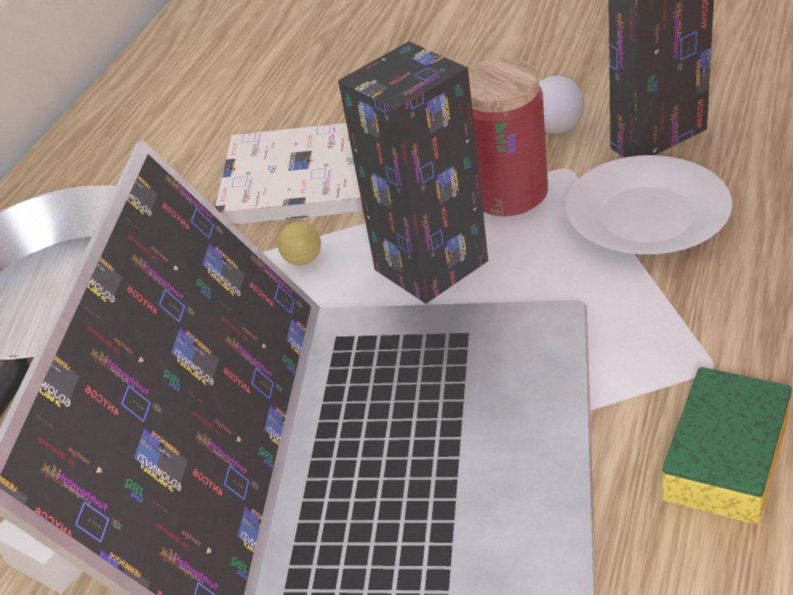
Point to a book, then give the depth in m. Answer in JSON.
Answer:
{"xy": [289, 175], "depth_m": 1.121}

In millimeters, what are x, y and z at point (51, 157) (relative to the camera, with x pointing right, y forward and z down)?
(-377, 1240, -153)

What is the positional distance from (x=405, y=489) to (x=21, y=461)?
0.28m

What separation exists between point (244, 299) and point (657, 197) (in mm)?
397

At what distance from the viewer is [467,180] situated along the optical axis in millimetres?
937

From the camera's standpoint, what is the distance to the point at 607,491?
0.80 m

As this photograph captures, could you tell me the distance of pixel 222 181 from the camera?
1129 mm

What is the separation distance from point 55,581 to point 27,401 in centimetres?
17.7

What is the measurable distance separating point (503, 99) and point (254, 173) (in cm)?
28.9

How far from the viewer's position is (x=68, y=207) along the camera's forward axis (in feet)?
3.63

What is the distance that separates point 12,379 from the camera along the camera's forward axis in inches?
35.77

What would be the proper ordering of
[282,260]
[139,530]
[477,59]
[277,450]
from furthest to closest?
[477,59] → [282,260] → [277,450] → [139,530]

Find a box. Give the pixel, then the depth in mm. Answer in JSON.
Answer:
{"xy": [416, 168], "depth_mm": 890}

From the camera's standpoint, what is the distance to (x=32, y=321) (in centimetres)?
102.4

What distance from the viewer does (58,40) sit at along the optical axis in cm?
131.6

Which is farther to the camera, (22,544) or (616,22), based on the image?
(616,22)

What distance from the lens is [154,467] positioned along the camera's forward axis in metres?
0.74

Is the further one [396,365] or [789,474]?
[396,365]

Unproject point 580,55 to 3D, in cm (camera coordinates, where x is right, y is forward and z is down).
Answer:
(20.3, 125.0, -26.7)
